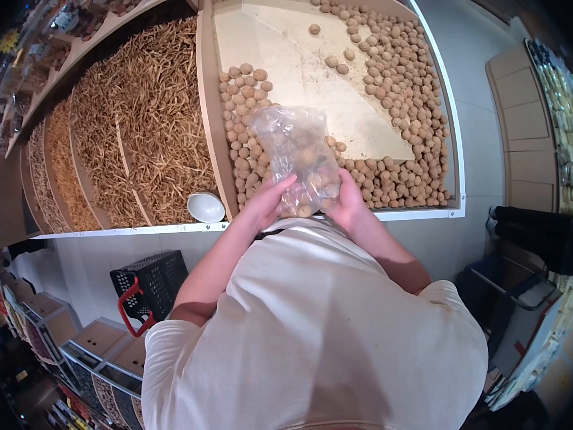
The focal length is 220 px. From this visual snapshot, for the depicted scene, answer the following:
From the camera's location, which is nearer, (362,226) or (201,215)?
(362,226)

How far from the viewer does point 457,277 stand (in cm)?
126.3

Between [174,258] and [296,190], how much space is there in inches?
50.71

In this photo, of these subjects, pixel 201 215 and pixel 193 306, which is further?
pixel 201 215

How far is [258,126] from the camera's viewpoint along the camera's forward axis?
20.60 inches

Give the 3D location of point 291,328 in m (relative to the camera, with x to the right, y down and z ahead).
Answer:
(0.006, 0.131, 0.231)

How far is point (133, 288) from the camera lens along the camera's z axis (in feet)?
2.843

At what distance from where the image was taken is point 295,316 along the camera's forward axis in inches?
9.58

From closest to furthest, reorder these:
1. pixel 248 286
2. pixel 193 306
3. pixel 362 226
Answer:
pixel 248 286
pixel 193 306
pixel 362 226

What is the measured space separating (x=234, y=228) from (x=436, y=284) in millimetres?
383

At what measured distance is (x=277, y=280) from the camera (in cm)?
30.9

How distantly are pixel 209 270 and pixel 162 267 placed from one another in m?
1.083

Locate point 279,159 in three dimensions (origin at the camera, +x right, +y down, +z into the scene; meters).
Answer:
(-0.015, -0.122, 0.473)

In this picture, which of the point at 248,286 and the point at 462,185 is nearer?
the point at 248,286

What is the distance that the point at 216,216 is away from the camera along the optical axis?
0.612m

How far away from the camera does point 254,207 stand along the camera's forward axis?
42.7 centimetres

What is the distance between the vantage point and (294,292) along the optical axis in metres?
0.278

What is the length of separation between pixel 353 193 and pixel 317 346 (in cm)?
30.7

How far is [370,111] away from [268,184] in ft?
1.154

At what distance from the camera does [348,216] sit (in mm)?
427

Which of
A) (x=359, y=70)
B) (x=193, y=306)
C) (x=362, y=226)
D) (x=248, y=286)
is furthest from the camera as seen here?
(x=359, y=70)

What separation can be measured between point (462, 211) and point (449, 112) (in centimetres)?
32.0

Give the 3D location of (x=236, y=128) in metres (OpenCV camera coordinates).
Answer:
(-0.134, -0.237, 0.554)
